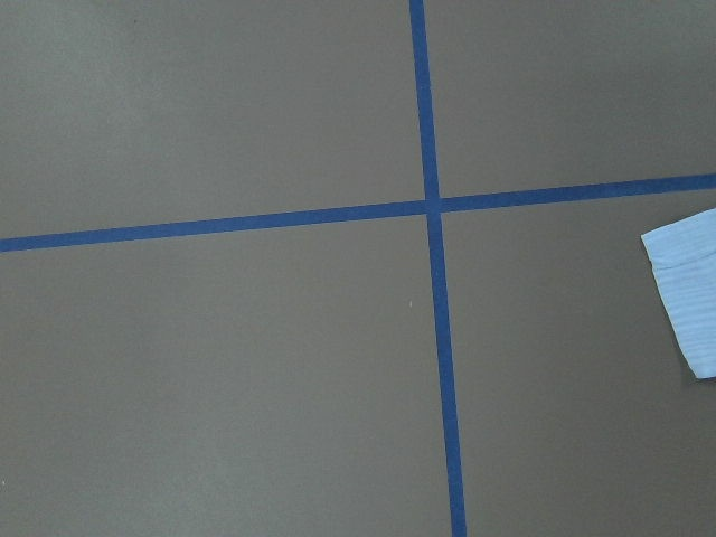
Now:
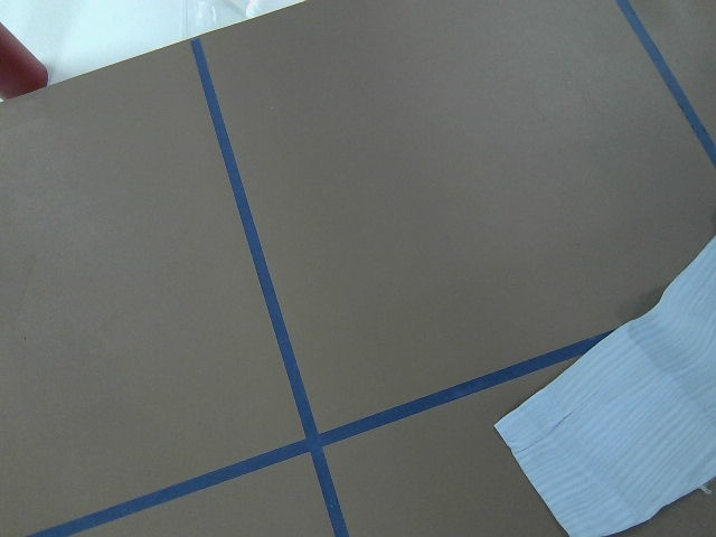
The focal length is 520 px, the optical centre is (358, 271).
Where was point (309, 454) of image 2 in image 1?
[424, 216]
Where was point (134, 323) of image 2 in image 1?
[257, 32]
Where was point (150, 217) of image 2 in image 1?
out of view
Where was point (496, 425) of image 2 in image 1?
[643, 236]
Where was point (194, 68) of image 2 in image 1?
out of view
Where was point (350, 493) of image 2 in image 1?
[459, 267]
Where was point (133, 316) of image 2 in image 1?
[257, 22]
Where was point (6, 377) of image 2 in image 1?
[111, 62]
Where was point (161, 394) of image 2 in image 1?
[275, 117]
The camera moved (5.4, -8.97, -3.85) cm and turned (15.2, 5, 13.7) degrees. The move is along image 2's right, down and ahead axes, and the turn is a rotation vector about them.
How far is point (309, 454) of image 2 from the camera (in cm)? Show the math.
In image 1: (424, 216)
Lens distortion: small
With the camera's turn undone = (424, 216) rotated by (-15.2, -5, -13.7) degrees = (380, 345)
Shift in y = 345 - 454 = -109 px
Pixels from centre = 345 - 271 = 74 px
Depth = (focal length * move down - pixels from centre * move ahead) / shift = (520 * (-8.97) - 74 * (-3.85)) / (-109) = (-4664.4 - (-284.9)) / (-109) = -4379.5 / (-109) = 40.2 cm
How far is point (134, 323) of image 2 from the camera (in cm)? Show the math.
In image 1: (257, 32)
Lens distortion: small
With the camera's turn undone = (257, 32) rotated by (-15.2, -5, -13.7) degrees = (183, 213)
Shift in y = 213 - 323 = -110 px
Pixels from centre = 213 - 271 = -58 px
Depth = (focal length * move down - pixels from centre * move ahead) / shift = (520 * (-8.97) - (-58) * (-3.85)) / (-110) = (-4664.4 - 223.3) / (-110) = -4887.7 / (-110) = 44.4 cm
